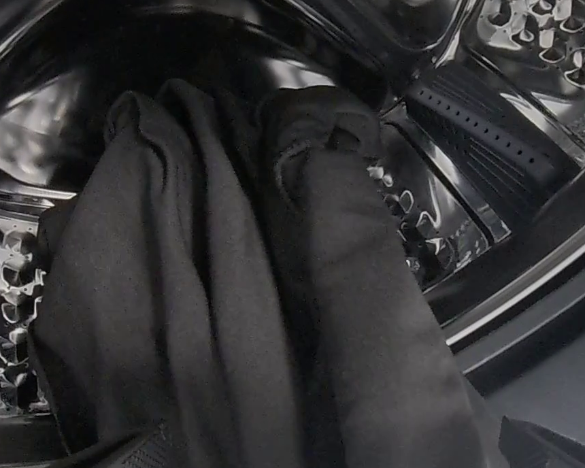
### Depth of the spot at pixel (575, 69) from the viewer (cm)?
20 cm.

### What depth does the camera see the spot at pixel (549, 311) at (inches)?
5 in.

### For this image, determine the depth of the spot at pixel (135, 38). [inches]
8 in.

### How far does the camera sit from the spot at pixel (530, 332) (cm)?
12 cm.

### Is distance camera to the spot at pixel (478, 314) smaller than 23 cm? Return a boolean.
True

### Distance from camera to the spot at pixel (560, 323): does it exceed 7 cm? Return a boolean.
True

